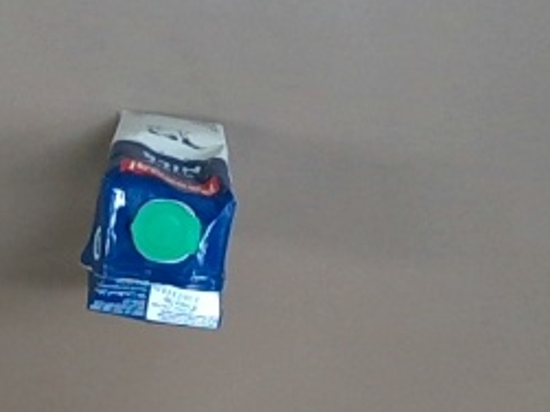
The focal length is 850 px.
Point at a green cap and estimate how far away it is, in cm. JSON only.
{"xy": [167, 231], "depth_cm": 42.6}
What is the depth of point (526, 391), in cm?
66.7
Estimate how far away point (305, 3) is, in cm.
60.7
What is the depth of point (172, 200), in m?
0.43
